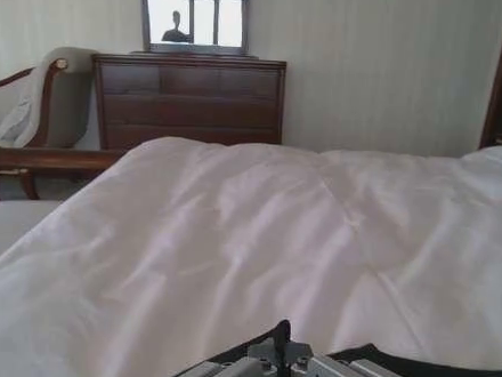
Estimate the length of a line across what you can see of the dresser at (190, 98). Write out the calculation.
True size ~ 114.1 cm
Opposite edges: (97, 102), (283, 95)
Apparent size = sqrt((283 - 97)**2 + (102 - 95)**2) = 186 px
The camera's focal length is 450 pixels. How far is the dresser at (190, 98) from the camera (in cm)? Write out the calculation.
Distance = focal length * true size / apparent size = 450 * 114.1 / 186 = 276.0 cm
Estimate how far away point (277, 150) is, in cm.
129.7
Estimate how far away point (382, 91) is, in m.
3.27
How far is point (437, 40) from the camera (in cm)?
315.1
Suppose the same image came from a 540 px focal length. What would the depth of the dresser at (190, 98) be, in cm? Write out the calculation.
Distance = focal length * true size / apparent size = 540 * 114.1 / 186 = 331.3 cm
